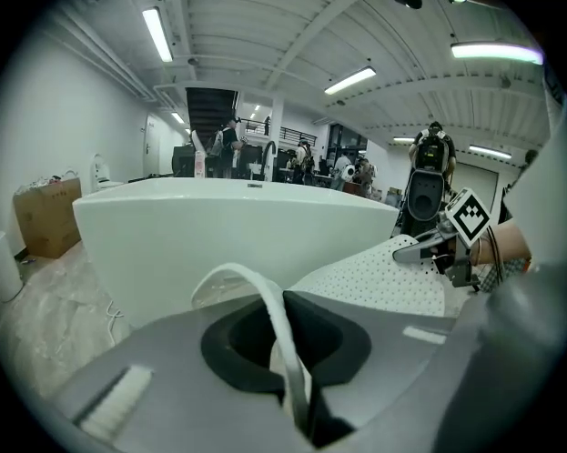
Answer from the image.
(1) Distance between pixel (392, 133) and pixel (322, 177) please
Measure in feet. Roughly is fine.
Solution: 11 ft.
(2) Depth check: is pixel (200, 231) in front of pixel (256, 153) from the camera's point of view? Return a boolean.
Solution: True
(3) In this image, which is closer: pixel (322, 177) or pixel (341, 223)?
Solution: Pixel (341, 223).
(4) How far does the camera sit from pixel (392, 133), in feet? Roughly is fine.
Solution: 12 ft.
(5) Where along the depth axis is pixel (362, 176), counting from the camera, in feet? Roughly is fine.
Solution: 15 ft.
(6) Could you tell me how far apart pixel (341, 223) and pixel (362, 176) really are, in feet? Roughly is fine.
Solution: 17 ft.
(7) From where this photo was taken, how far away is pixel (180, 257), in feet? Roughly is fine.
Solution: 1 ft.
